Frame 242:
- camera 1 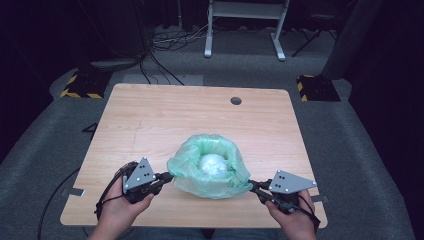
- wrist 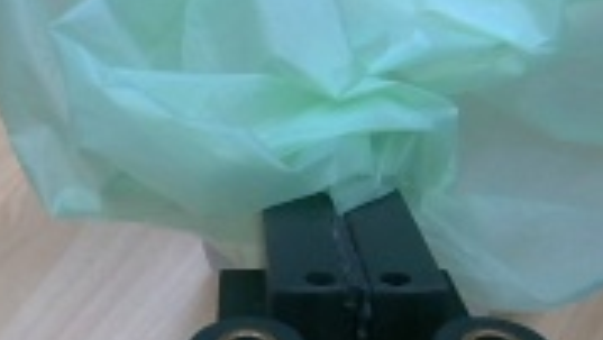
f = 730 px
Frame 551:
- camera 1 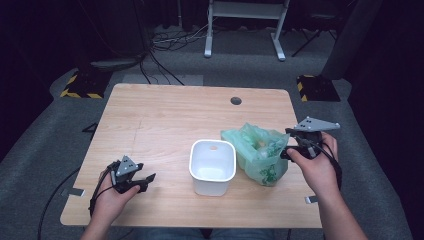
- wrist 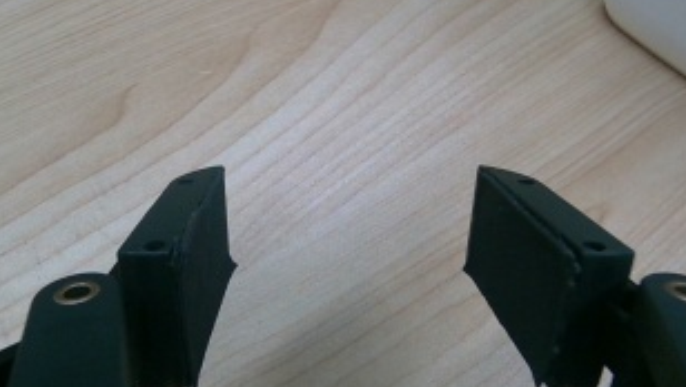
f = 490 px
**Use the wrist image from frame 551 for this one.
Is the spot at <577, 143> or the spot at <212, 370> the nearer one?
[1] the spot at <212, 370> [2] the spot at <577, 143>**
1

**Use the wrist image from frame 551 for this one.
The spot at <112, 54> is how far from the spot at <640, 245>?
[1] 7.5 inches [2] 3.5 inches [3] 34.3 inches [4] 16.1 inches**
1

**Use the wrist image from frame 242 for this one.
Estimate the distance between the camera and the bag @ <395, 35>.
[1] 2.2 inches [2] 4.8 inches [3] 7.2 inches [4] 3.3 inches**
2

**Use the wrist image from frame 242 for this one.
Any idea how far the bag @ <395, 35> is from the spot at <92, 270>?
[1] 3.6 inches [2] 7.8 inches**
2

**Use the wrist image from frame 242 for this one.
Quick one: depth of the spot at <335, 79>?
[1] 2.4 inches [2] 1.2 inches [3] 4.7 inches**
3

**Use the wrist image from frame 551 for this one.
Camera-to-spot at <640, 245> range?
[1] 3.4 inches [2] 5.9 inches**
2

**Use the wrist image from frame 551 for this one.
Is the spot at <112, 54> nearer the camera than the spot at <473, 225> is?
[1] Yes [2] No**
2

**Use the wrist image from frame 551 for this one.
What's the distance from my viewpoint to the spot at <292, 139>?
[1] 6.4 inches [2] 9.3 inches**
1

